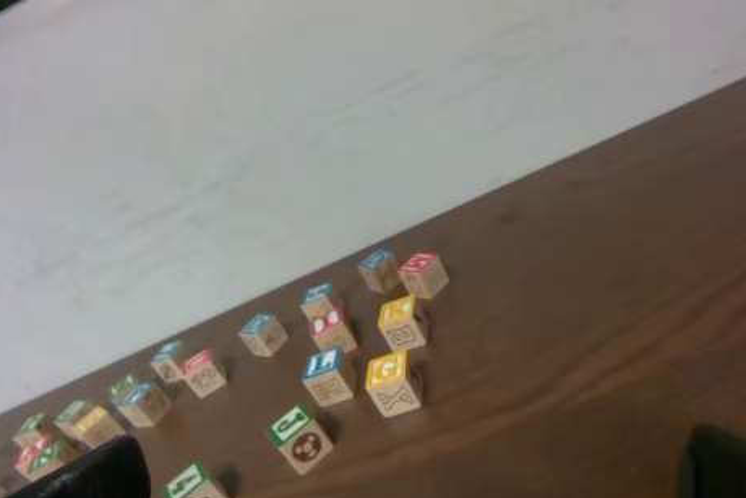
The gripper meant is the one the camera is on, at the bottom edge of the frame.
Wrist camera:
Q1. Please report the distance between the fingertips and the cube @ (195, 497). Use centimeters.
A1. 30.8

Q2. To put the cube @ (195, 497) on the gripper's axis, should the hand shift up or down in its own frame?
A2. down

